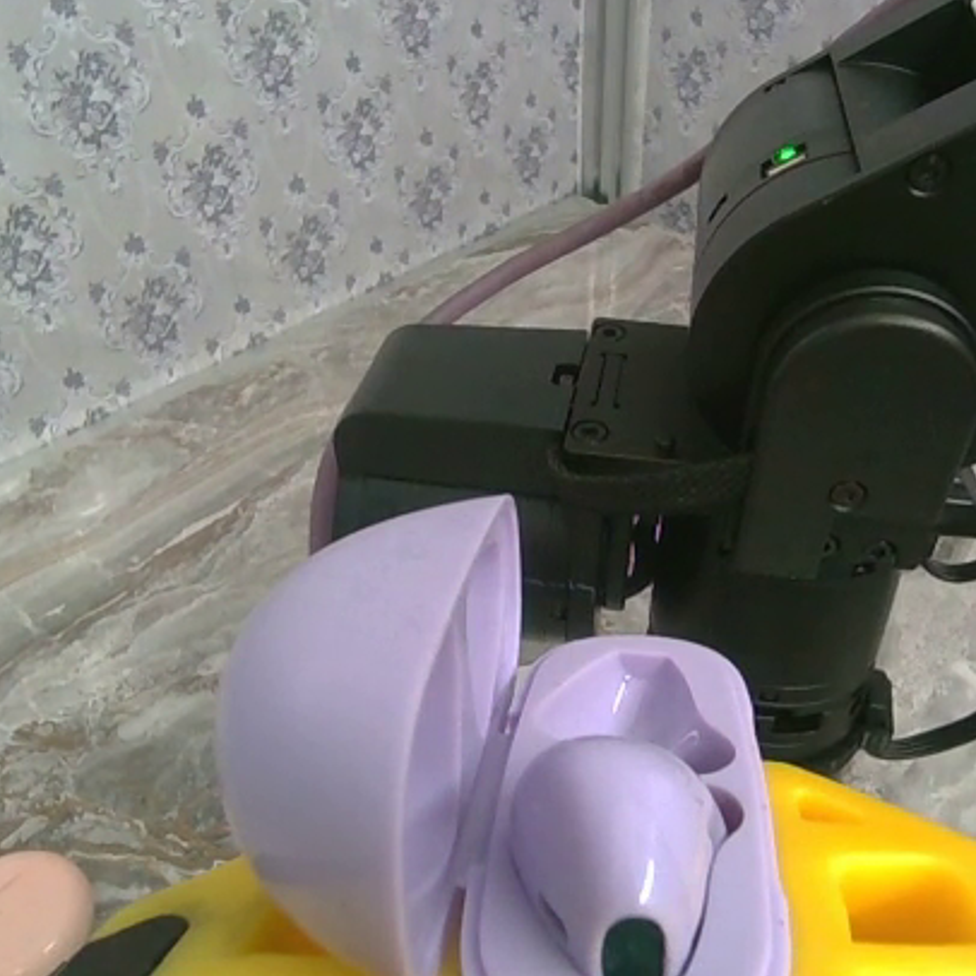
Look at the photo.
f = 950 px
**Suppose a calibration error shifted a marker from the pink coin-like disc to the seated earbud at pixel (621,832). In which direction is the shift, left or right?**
Right

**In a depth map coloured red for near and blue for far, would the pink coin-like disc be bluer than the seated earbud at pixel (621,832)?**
Yes

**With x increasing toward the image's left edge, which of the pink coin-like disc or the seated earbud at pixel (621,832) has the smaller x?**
The seated earbud

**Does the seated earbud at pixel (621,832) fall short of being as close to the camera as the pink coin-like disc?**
No

